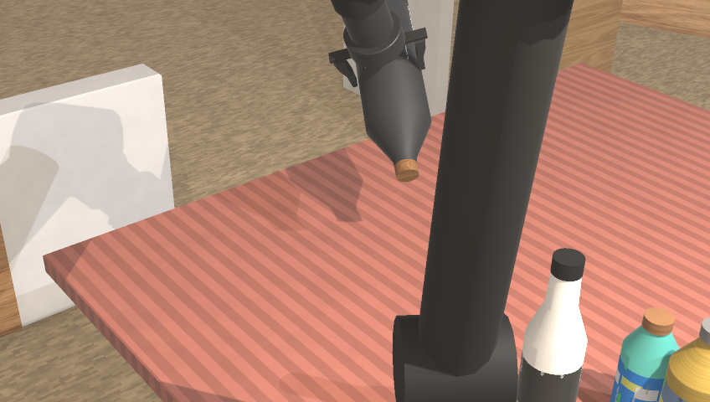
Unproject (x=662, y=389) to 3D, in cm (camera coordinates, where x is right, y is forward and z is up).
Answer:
(30.4, 89.7, -18.6)

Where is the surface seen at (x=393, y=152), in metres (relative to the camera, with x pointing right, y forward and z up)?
(0.050, 1.170, 0.063)

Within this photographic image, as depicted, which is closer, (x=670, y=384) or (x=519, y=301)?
(x=670, y=384)

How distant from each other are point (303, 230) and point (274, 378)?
0.314 m

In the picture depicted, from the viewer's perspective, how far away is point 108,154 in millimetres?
2145

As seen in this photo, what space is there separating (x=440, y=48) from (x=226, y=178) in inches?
32.35

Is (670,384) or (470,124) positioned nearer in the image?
(470,124)

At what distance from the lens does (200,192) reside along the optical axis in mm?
2763

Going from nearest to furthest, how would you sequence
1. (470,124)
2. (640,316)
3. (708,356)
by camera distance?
(470,124)
(708,356)
(640,316)

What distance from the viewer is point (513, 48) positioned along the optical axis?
21.02 inches

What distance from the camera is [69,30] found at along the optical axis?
3.942m

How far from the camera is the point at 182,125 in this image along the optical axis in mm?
3160

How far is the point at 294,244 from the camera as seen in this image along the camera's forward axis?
1.270 meters

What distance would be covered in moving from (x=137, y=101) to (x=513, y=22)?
172.9cm

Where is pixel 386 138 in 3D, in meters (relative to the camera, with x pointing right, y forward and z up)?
(0.041, 1.173, 0.080)

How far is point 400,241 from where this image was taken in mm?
1280

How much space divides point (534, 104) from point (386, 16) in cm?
57.2

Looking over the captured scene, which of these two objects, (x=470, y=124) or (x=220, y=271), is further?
(x=220, y=271)

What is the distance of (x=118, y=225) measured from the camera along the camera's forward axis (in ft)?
7.371

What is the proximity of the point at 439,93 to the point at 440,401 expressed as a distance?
7.823 ft

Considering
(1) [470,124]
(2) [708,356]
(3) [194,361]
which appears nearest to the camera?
(1) [470,124]

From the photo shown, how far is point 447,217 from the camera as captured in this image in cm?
64.4

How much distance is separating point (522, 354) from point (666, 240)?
494 mm
